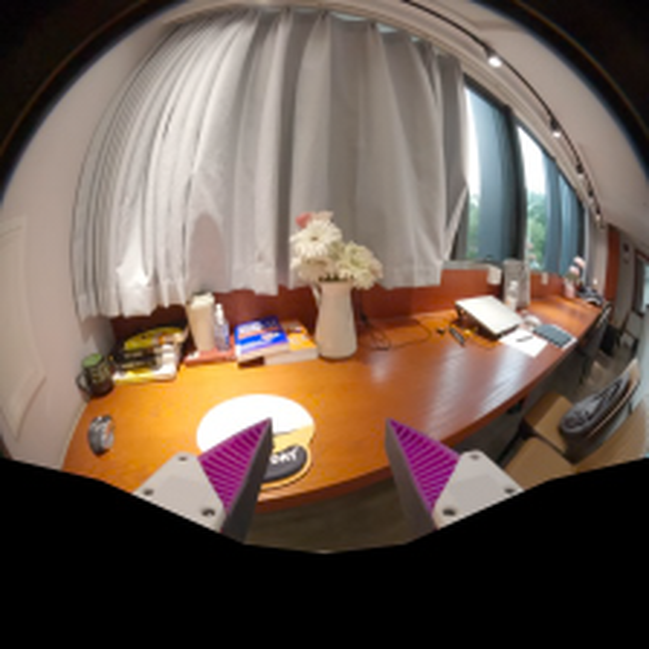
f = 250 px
### I want to know how far pixel x=459, y=352 is from the camera. Answer in millimetres.
approx. 750 millimeters

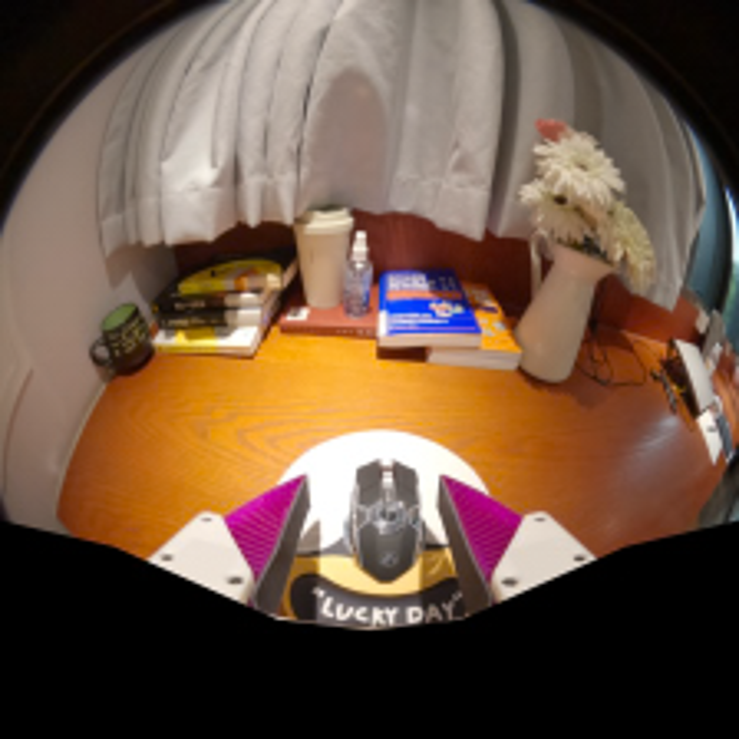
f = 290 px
### I want to know how far pixel x=245, y=516 is from the camera. Answer in millimetres.
approx. 105 millimeters

